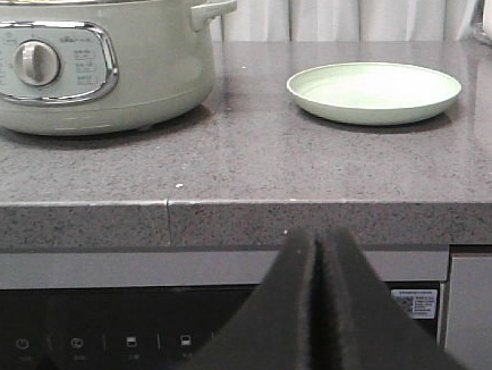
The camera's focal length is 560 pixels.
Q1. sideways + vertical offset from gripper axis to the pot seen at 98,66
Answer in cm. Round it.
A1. left: 20 cm / down: 6 cm

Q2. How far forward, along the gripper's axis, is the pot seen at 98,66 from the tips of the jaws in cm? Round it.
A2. about 40 cm

